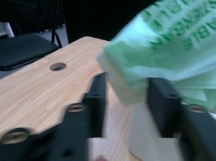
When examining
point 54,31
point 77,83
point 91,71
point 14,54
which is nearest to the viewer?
point 77,83

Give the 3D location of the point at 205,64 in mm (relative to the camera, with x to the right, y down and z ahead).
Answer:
(76, -13, 111)

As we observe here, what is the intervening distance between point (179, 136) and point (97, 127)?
0.04 metres

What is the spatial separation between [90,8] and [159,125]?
1.48 m

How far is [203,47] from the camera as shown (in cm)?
11.2

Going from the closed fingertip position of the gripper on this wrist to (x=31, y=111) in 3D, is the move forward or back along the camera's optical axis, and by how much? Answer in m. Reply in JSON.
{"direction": "forward", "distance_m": 0.206}

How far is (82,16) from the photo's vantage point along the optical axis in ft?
4.37

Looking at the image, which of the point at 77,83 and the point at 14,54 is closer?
the point at 77,83

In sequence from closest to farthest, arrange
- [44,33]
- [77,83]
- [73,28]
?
[77,83], [73,28], [44,33]

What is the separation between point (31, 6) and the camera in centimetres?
75.0

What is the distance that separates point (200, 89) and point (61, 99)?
11.61 inches

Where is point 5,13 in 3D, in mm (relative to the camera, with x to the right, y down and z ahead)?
(-478, -315, 702)

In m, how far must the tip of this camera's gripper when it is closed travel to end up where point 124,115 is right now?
0.21

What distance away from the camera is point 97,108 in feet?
0.26

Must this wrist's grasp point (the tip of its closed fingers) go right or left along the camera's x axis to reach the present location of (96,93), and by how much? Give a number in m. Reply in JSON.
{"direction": "left", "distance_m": 0.021}

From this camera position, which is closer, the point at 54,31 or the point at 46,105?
the point at 46,105

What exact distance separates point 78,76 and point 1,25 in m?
1.70

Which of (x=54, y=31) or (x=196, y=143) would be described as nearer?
(x=196, y=143)

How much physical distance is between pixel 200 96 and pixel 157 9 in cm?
8.0

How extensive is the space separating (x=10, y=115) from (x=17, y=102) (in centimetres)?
3.5

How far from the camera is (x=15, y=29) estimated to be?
1886 millimetres

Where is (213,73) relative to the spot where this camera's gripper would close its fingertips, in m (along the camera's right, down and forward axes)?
(0.081, -0.014, 0.015)

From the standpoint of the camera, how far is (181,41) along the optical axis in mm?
109

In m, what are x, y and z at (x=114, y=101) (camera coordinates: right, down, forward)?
(0.015, 0.050, 0.342)

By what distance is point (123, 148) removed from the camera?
0.25m

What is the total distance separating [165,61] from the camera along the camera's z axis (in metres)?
0.12

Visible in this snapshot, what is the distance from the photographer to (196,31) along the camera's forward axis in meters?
0.11
